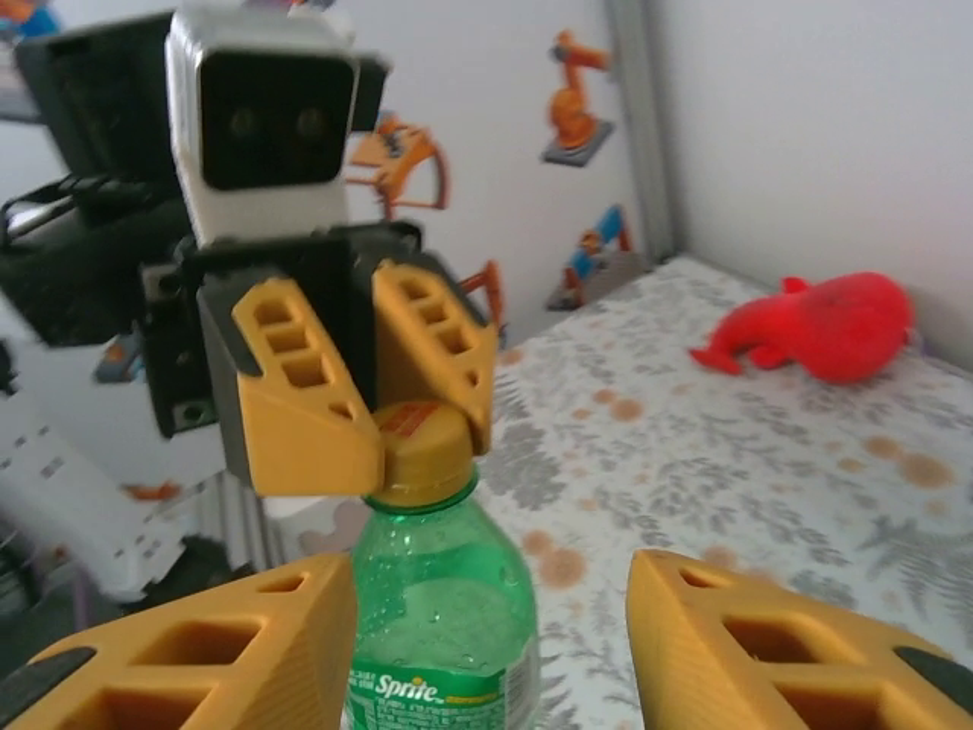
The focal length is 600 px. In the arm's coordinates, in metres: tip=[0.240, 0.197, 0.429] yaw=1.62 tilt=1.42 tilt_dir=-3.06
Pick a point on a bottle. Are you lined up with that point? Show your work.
Bottle: pixel (443, 624)
Where the gripper would land if lowered straight down: below the image
Gap right in the image ≈ -0.028 m
Gap up in the image ≈ 0.031 m
Image right, in the arm's axes = (cos(yaw), sin(yaw)) = (cos(1.62), sin(1.62)) = (-0.049, 0.999)
Image up, in the arm's axes = (-sin(yaw), cos(yaw)) = (-0.999, -0.049)
Move = gap right · image right + gap up · image up = -0.028 · (-0.049, 0.999) + 0.031 · (-0.999, -0.049) = (-0.030, -0.029) m
New position = tip + move = (0.240, 0.197) + (-0.030, -0.029) = (0.210, 0.168) m
Length of the move = √((-0.030)² + (-0.029)²) = 0.042 m
Lined up (within 0.02 m)? 0.042 ≥ 0.02, so no
